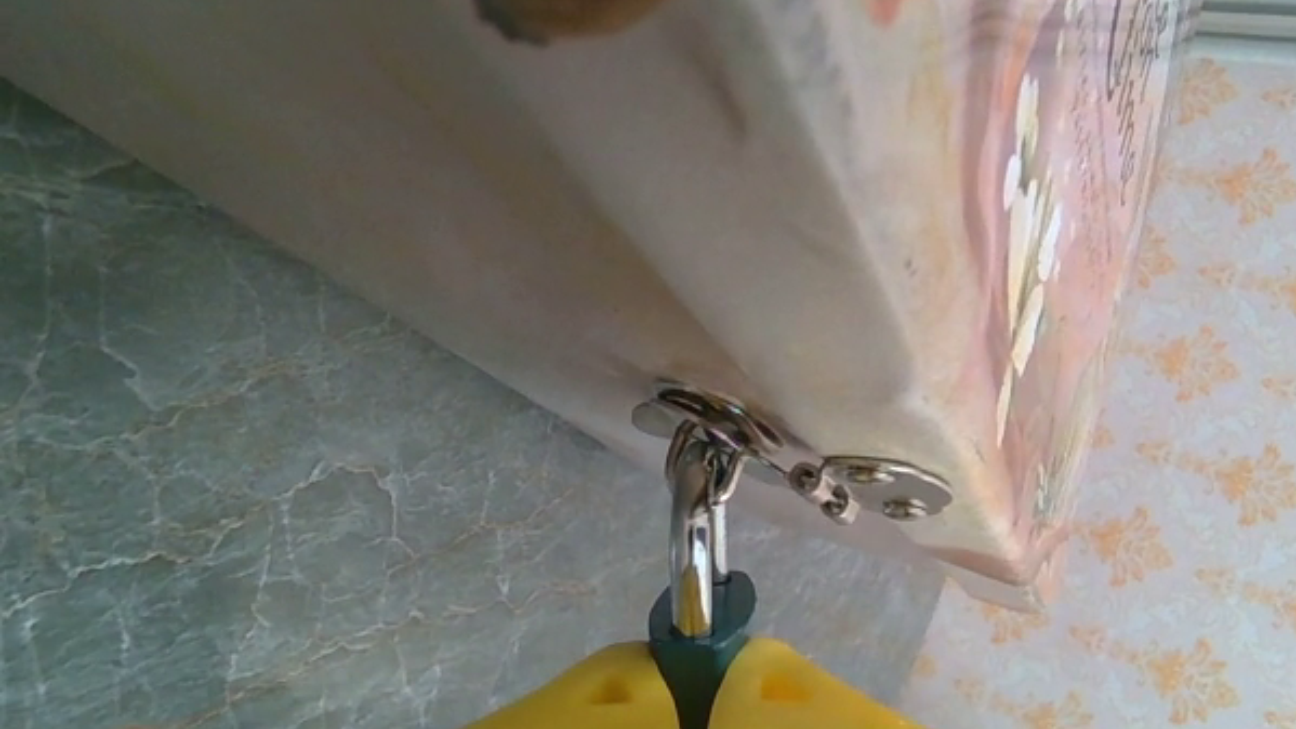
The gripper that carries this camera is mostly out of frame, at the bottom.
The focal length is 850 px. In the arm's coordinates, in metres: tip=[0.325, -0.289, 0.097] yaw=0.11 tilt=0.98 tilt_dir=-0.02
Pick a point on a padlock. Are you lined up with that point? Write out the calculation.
Padlock: pixel (704, 617)
Spot straight below the gripper: (260, 450)
Offset right in the picture ~ 0.002 m
Offset up in the picture ~ 0.011 m (measured parallel to the ground, though from here the point appears below the landing spot)
Picture right, in the arm's axes = (cos(yaw), sin(yaw)) = (cos(0.11), sin(0.11)) = (0.994, 0.110)
Picture up, in the arm's axes = (-sin(yaw), cos(yaw)) = (-0.110, 0.994)
Move = offset right * picture right + offset up * picture up = 0.002 * (0.994, 0.110) + 0.011 * (-0.110, 0.994) = (0.001, 0.011) m
Goal = tip + move = (0.325, -0.289) + (0.001, 0.011) = (0.326, -0.278) m
Length of the move = sqrt(0.001**2 + 0.011**2) = 0.011 m
Lined up (within 0.02 m)? 0.011 < 0.02, so yes
